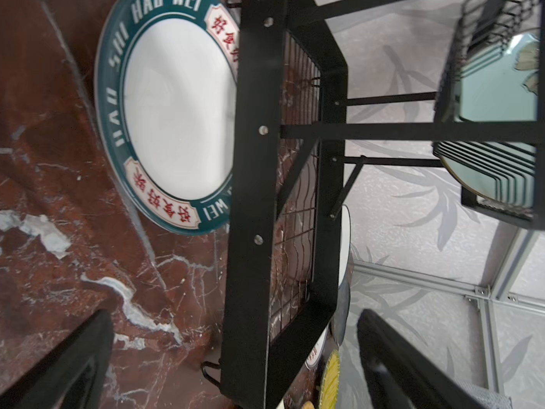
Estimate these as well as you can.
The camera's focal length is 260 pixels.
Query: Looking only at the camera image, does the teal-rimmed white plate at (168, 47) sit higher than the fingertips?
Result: yes
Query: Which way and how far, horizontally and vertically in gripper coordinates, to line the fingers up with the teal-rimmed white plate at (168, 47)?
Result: 2.1 inches to the left, then 3.1 inches up
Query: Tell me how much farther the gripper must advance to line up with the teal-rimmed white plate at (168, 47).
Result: ~6.7 inches
